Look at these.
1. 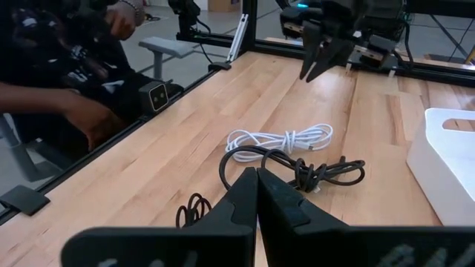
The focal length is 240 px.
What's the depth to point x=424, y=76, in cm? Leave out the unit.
60.7
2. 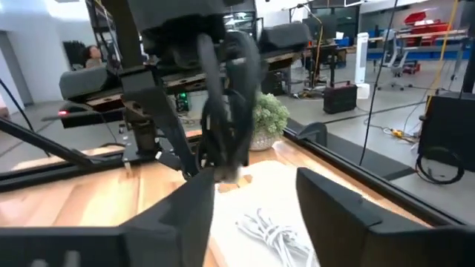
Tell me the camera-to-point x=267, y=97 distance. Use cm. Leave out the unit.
55.9
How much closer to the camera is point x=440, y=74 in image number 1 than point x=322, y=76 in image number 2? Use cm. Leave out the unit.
382.4
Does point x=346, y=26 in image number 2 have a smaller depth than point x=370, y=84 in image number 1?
Nope.
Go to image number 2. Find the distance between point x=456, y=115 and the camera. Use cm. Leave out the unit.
171.8
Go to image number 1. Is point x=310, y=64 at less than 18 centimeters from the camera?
Nope.
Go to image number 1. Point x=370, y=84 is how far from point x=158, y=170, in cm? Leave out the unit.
52.5
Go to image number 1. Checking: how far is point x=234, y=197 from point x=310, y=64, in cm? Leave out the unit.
35.9
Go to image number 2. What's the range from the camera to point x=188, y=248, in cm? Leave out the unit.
6.4
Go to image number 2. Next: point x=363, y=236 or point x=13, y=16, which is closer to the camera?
point x=363, y=236
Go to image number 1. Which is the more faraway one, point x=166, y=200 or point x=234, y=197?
point x=166, y=200
